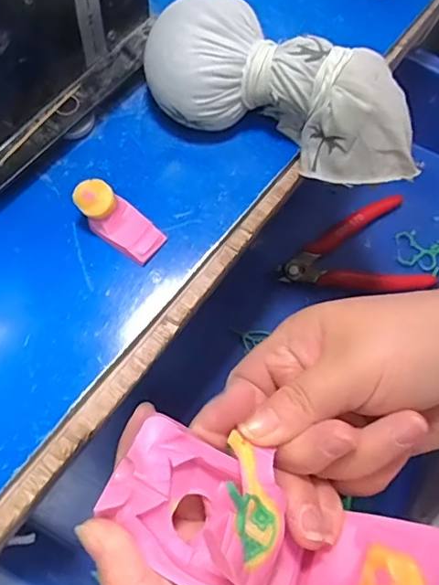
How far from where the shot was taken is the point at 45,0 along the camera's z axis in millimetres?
206

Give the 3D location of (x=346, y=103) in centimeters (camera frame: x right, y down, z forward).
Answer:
(5.7, -8.8, 24.0)

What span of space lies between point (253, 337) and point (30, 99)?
0.224m

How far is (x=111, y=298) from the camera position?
0.774 feet

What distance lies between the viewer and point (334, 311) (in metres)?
0.223

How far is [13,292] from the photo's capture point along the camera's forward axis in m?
0.235

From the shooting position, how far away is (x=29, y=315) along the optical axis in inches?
9.08

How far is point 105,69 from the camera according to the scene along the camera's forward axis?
26.4 cm

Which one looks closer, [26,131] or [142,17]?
[26,131]

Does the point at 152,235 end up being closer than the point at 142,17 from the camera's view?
Yes

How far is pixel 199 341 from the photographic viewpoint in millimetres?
373

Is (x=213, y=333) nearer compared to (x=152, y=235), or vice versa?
(x=152, y=235)

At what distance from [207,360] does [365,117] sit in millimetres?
199

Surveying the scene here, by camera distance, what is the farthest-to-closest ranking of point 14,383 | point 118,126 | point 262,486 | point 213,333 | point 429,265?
point 429,265 > point 213,333 > point 118,126 > point 14,383 > point 262,486

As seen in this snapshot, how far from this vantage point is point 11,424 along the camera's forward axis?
0.701 feet

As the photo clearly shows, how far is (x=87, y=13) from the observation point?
0.236m

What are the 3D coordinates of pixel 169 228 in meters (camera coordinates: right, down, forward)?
(-0.025, -0.032, 0.250)

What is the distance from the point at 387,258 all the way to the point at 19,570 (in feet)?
1.061

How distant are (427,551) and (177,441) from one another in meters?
0.096

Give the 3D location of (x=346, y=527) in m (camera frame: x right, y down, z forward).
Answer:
(0.048, 0.091, 0.211)

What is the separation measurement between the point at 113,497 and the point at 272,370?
0.084 meters

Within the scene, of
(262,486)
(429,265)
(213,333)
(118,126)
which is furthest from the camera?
(429,265)

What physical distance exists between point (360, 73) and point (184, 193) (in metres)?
0.099
